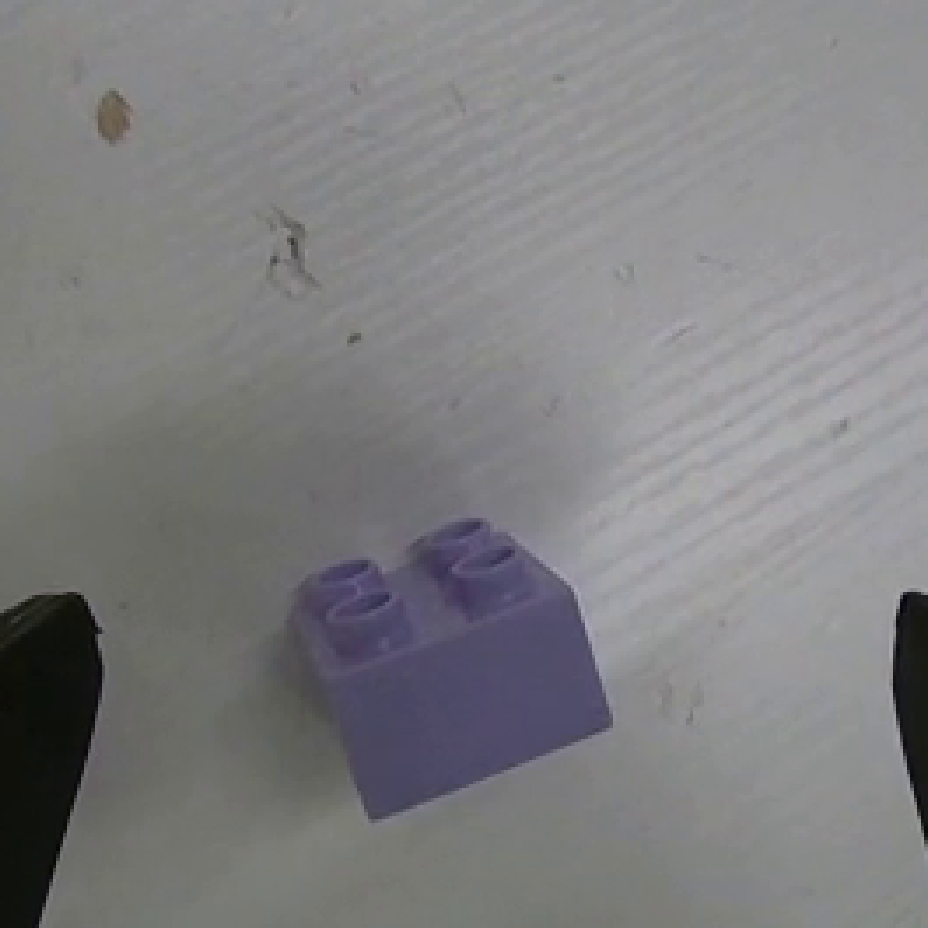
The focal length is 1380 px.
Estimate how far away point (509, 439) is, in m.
0.19
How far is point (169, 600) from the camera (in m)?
0.18
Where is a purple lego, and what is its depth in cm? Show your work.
Position in the image: (453, 667)
Opposite edges: (330, 703), (578, 606)
Apparent size = √((578 - 330)² + (703 - 606)²) = 266 px
Real size ≈ 3.1 cm
Distance = focal length × real size / apparent size = 1380 × 3.1 / 266 = 16.1 cm
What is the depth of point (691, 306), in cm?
19.3
